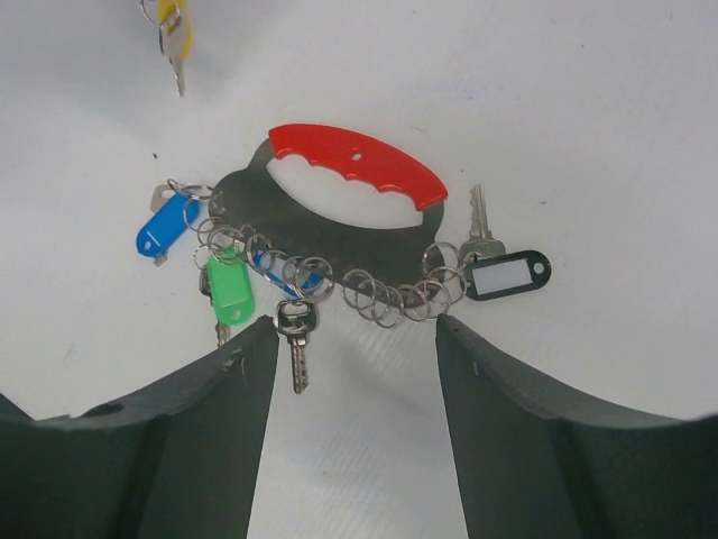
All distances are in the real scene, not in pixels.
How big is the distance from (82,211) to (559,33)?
32.1cm

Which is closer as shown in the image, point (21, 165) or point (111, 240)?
point (111, 240)

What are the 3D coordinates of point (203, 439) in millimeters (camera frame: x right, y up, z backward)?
(-29, -30, -80)

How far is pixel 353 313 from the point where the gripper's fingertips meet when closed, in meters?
0.10

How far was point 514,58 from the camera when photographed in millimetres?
262

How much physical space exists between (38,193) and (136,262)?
0.306 ft

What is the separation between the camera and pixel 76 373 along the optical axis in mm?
264

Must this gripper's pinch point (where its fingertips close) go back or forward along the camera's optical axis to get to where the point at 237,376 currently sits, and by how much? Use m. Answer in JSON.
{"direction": "back", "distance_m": 0.050}

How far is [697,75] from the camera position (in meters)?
0.24

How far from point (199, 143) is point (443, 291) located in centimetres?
18.2

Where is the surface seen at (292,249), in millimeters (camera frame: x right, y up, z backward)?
(-40, 15, -257)

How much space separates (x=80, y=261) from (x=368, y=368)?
0.20 metres

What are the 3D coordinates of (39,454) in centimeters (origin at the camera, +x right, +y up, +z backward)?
(-3.3, -1.8, -4.4)

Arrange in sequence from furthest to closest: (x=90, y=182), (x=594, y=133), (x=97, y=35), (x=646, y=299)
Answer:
(x=97, y=35), (x=90, y=182), (x=594, y=133), (x=646, y=299)

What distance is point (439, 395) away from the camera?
230 millimetres

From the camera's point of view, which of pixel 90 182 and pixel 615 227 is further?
pixel 90 182

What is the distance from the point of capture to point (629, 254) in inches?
9.04

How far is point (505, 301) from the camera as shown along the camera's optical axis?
0.23 meters

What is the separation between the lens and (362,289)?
0.808 feet

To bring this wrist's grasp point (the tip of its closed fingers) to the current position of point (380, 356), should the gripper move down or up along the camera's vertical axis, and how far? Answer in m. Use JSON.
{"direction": "down", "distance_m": 0.026}

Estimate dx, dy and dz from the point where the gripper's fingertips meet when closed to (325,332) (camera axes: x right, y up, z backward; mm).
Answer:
(-18, -15, -97)

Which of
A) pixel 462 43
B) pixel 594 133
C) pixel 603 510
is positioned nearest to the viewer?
pixel 603 510

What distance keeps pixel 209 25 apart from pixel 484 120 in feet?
0.66

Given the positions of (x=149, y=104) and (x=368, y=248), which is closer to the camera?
(x=368, y=248)

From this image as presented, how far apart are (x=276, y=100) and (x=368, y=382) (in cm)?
18.5

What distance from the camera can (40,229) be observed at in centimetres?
28.7

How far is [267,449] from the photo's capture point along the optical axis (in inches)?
9.39
